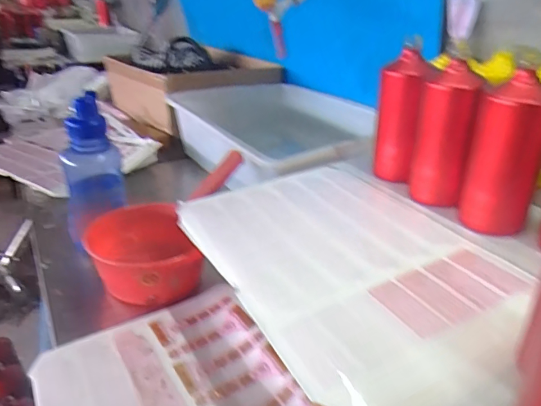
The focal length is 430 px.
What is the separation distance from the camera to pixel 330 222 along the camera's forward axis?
22.81 inches

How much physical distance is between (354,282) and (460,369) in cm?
13.4

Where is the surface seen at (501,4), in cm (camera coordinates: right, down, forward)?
(39.3, -33.8, 73.8)

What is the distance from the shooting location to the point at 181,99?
1.21m

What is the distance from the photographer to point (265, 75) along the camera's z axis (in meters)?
1.38

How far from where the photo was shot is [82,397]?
0.46 meters

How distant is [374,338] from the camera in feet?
1.26

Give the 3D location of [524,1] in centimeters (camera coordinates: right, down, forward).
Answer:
(41.9, -33.2, 71.5)

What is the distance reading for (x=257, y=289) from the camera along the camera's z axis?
1.491 feet

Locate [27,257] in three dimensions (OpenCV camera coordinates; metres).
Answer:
(-0.961, 0.215, 1.715)

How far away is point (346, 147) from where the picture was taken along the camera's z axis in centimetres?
83.4

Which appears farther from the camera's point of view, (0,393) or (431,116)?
(0,393)

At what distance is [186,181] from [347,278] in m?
0.72

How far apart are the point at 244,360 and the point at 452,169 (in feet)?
1.22

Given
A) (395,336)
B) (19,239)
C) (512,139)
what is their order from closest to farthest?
(395,336) < (512,139) < (19,239)

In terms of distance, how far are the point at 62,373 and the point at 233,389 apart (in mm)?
188

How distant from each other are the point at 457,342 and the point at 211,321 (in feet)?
1.02

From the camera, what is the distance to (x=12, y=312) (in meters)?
1.50

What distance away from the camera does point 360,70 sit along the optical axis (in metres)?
1.42

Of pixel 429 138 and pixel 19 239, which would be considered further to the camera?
pixel 19 239

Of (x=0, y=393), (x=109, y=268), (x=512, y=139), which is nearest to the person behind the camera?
(x=512, y=139)

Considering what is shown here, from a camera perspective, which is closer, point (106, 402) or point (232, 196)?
point (106, 402)

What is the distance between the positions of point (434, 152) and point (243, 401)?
16.02 inches
